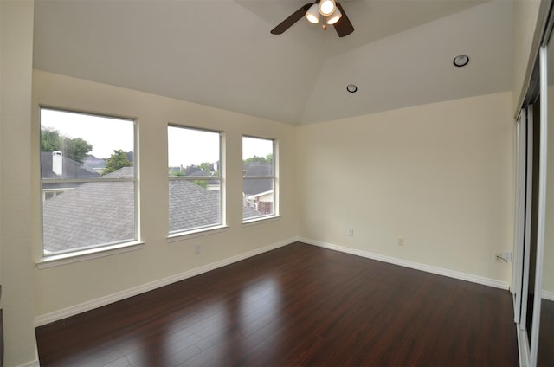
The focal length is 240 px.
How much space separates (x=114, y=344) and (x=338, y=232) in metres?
3.56

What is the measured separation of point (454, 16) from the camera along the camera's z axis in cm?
259

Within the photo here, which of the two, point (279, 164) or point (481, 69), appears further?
point (279, 164)

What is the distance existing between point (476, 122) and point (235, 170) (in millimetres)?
3418

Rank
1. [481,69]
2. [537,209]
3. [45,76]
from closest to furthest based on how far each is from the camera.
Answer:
[537,209] < [45,76] < [481,69]

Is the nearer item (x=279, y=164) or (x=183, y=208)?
(x=183, y=208)

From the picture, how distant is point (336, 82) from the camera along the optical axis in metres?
3.90

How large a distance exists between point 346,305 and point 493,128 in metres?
2.84

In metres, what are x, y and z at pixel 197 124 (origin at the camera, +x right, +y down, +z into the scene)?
(-1.13, -0.84, 3.48)

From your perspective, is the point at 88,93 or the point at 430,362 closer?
the point at 430,362

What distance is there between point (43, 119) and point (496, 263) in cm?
532

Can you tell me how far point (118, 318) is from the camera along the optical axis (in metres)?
2.42

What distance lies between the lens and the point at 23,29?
1.61 meters

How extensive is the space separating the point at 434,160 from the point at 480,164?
20.1 inches

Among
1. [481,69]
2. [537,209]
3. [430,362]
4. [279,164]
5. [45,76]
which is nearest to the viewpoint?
[537,209]

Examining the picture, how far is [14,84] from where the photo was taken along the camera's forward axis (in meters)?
1.61

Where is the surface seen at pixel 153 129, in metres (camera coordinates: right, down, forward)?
(-1.53, -0.67, 3.04)

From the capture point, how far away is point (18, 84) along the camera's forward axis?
163 centimetres

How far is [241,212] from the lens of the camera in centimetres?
411

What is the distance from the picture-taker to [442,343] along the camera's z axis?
206 cm

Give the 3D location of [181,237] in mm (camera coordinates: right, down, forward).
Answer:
(-1289, 729, 3303)

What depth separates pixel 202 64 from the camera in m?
2.99

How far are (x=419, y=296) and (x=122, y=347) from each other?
3048 millimetres
